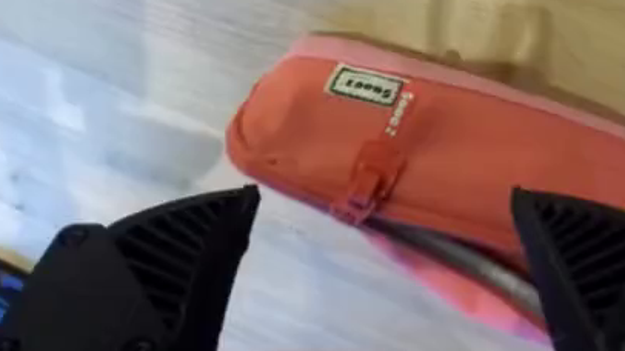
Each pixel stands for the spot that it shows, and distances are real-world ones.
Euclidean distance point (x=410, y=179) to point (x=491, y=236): 1.6 in
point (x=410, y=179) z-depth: 8.9 in
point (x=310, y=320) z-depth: 15.6 in
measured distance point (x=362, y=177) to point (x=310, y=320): 7.9 in
